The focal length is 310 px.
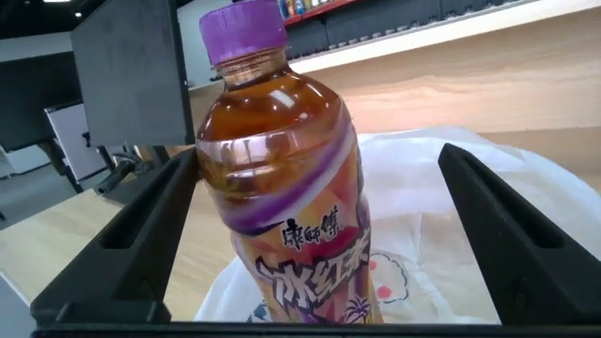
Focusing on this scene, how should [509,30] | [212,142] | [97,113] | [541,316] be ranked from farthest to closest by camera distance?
[97,113]
[509,30]
[212,142]
[541,316]

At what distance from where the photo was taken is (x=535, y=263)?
0.227 feet

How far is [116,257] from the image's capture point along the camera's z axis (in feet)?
0.232

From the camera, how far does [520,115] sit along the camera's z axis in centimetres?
40.8

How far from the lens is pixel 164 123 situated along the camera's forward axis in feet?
1.630

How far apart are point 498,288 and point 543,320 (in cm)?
1.8

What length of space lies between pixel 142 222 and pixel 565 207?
24.1 cm

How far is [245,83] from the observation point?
0.099 meters

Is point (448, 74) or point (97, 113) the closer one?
point (448, 74)

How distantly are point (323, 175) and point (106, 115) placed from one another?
0.715 metres

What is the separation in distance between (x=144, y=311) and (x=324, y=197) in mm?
58

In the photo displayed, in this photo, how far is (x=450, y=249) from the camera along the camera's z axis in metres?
0.263

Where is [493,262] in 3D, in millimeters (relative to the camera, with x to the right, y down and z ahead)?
(55, 27, 87)

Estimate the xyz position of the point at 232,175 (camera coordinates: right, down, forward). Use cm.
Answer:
(-2.1, 0.2, 9.5)

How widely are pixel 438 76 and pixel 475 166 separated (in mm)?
384

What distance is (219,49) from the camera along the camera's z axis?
0.095 metres

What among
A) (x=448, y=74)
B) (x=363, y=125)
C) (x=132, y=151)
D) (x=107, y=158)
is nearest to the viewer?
(x=448, y=74)

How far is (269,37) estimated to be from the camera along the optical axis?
94mm

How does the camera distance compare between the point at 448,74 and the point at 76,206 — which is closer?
the point at 448,74

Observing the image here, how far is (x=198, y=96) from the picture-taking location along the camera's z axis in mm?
660

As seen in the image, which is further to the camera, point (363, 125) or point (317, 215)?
point (363, 125)

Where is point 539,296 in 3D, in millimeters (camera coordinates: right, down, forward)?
(53, 28, 68)

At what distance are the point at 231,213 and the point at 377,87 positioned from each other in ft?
1.447
